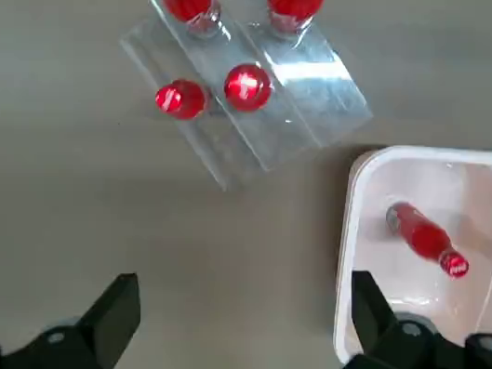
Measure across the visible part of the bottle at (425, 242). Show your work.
Real size ≈ 4.8 cm
Opposite edges: (417, 254), (438, 226)
Apparent size = √((438 - 417)² + (254 - 226)²) = 35 px
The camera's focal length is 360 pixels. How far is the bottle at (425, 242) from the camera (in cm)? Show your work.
Depth = focal length · real size / apparent size = 360 · 4.8 / 35 = 49.4 cm
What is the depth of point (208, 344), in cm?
64.4
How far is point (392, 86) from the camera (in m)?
0.577
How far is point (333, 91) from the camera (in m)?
0.442
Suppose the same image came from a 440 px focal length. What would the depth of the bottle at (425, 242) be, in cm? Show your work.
Depth = focal length · real size / apparent size = 440 · 4.8 / 35 = 60.3 cm
